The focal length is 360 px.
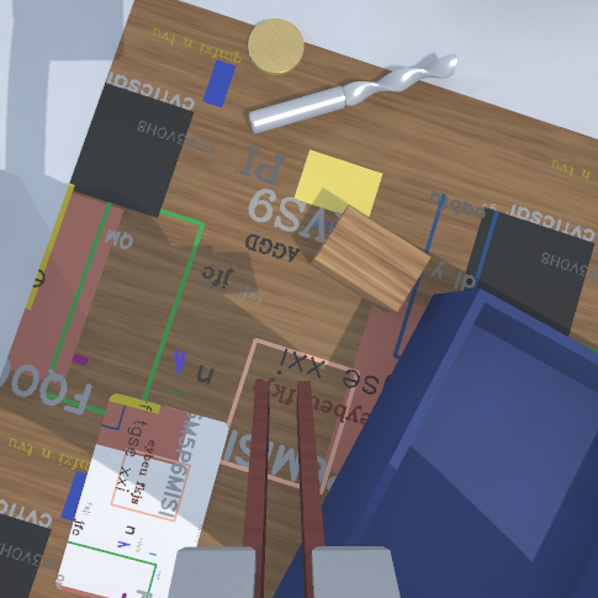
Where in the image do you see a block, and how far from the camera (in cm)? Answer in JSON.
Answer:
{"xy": [370, 260], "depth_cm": 14.9}

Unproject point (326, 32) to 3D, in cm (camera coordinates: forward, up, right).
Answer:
(17.4, 12.6, 1.3)

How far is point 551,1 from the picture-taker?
183 millimetres

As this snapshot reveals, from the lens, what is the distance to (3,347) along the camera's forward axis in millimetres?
157

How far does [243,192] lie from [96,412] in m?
0.117

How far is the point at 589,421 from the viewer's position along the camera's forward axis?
0.169 m

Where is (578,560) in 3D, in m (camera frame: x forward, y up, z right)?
(0.165, -0.115, 0.123)

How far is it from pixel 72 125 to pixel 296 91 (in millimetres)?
104

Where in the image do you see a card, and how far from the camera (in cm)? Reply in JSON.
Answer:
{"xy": [141, 502], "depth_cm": 15.5}

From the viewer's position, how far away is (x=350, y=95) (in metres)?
0.165

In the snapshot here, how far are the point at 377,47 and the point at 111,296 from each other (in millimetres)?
170

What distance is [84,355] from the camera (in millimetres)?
157

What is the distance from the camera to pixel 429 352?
0.467ft

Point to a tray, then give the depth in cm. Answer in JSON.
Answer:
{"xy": [488, 486], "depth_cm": 16.4}

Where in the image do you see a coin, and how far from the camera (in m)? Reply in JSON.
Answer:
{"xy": [275, 46], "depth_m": 0.167}

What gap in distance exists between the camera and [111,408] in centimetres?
15.6

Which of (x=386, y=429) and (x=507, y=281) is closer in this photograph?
(x=386, y=429)

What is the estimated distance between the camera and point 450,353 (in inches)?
5.12

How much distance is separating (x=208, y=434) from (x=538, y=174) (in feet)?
0.630
